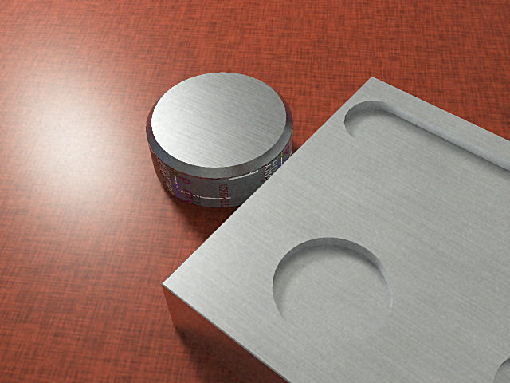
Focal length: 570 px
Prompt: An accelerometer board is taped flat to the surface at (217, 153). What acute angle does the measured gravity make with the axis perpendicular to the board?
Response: approx. 0°

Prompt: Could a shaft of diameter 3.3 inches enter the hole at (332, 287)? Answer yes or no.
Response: no

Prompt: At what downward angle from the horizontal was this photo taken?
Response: approx. 52°

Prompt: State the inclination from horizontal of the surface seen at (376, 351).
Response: approx. 0°

